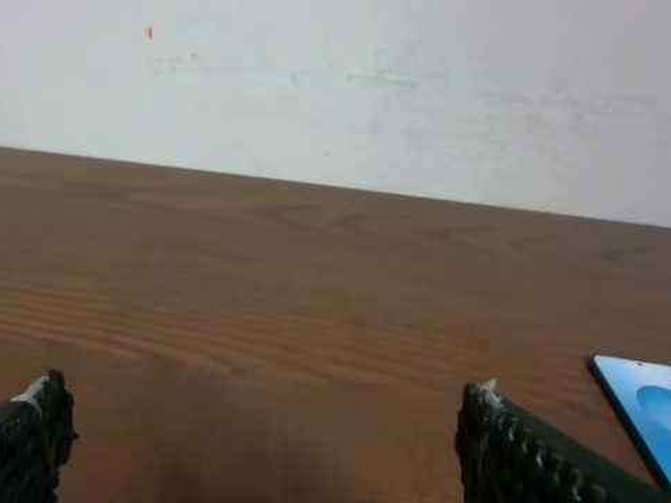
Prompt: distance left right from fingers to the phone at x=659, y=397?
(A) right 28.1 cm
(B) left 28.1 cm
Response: (A)

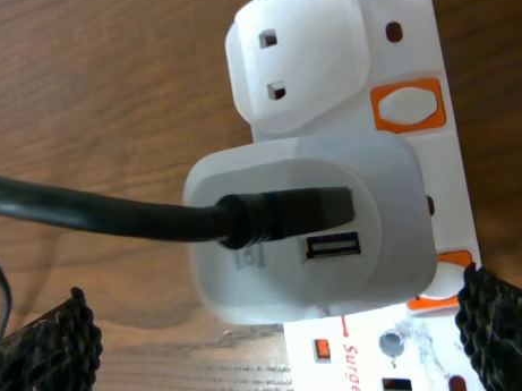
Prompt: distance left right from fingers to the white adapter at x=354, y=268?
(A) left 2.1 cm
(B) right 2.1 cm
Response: (B)

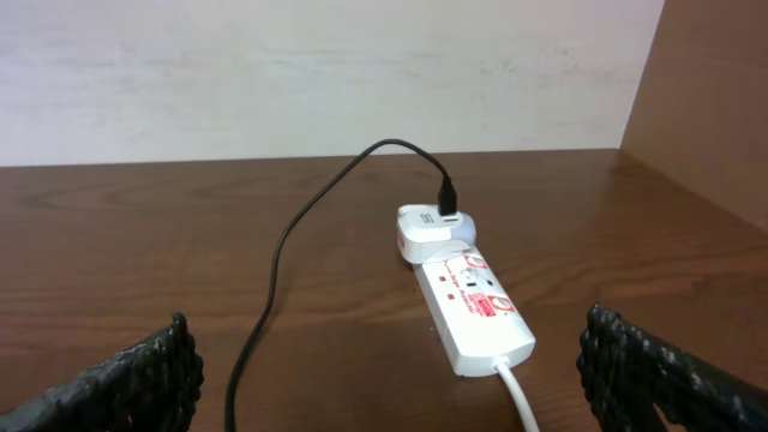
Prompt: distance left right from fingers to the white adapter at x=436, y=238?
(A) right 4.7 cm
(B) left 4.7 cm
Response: (A)

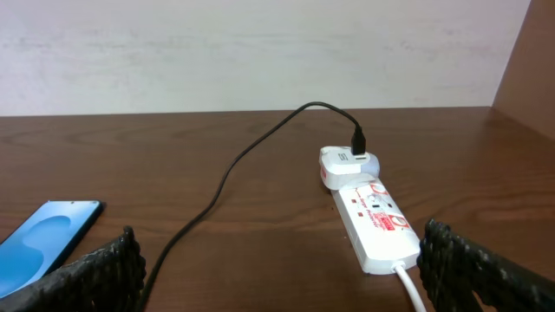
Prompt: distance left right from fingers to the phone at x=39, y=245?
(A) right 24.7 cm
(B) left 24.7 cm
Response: (B)

